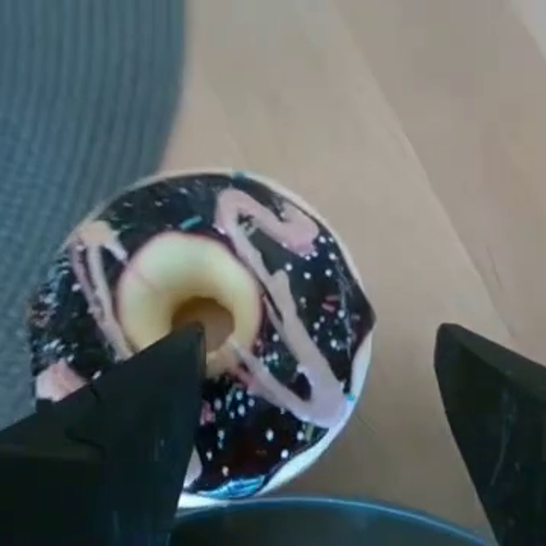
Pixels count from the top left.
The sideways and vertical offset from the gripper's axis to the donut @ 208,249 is 26 mm to the left and 23 mm up.
